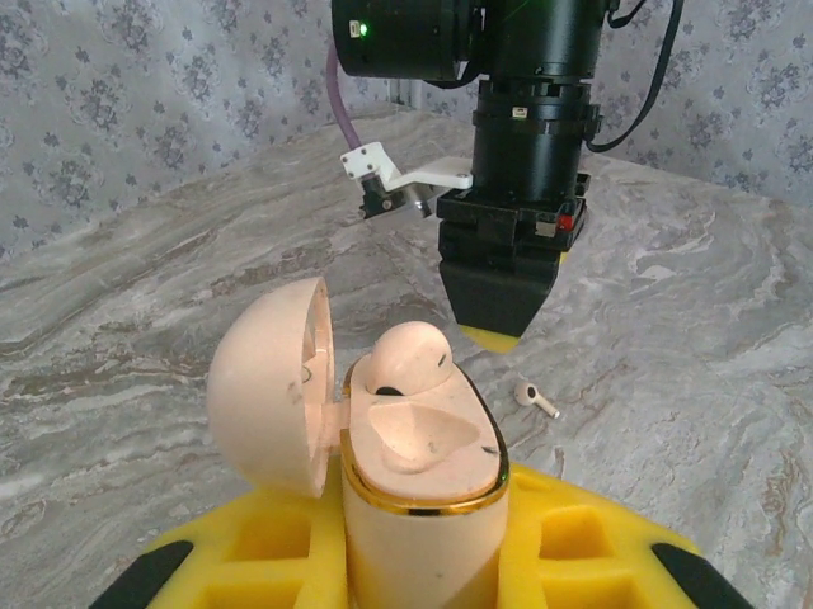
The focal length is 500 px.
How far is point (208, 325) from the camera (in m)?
0.394
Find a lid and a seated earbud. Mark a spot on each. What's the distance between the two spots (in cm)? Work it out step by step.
Lid: at (272, 409), depth: about 5.8 cm
Seated earbud: at (410, 360), depth: about 7.1 cm
Gap in the image plane: about 1.7 cm
Depth gap = 7.1 - 5.8 = 1.3 cm
Total distance = sqrt(gap in the image plane^2 + depth gap^2) = sqrt(1.7^2 + 1.3^2) = 2.1 cm
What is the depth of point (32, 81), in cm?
45.4
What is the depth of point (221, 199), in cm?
55.3
